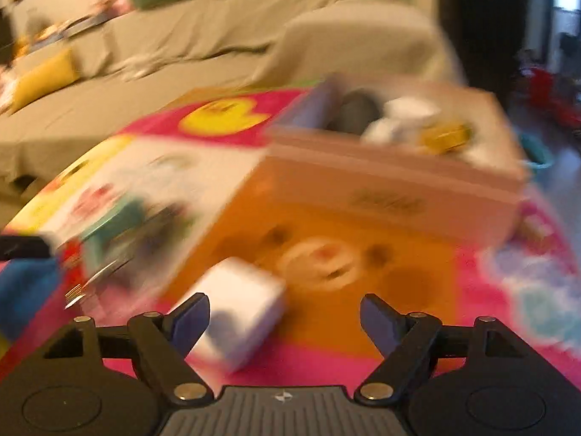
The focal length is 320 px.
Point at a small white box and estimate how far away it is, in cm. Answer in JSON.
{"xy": [243, 309], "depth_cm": 16.3}
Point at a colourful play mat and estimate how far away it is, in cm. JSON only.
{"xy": [525, 277], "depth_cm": 18.2}
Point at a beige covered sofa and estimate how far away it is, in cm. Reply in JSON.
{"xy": [194, 40], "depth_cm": 105.2}
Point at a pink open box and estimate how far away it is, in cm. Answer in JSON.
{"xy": [398, 175], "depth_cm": 19.9}
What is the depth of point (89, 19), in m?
1.086
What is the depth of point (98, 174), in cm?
32.6
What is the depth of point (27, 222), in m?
0.274
